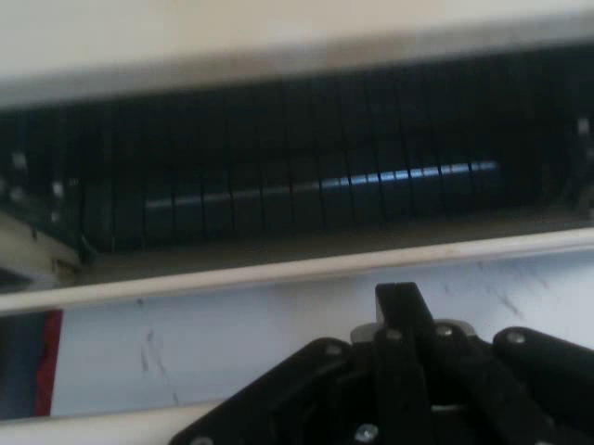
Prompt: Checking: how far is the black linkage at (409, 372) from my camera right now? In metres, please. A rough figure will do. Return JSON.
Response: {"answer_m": 0.11}

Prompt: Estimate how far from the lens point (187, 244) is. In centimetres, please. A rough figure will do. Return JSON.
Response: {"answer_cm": 45}

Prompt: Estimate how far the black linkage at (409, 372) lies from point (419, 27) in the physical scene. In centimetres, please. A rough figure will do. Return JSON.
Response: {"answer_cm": 12}

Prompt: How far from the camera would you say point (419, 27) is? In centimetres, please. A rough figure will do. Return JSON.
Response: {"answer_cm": 18}

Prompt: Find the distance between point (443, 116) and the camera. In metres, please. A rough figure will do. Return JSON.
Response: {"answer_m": 0.47}

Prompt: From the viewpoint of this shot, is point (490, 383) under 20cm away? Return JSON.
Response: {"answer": true}

